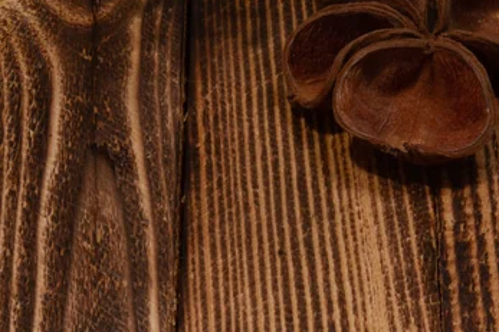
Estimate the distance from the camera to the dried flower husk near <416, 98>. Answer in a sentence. The depth is 18.0 inches.
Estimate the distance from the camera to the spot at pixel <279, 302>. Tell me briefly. Approximately 17.8 inches.
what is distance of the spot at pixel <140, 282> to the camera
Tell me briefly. 18.1 inches from the camera.
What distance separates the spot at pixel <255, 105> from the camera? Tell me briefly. Around 18.6 inches.
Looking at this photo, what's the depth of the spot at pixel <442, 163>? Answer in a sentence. I'd say 17.8 inches.
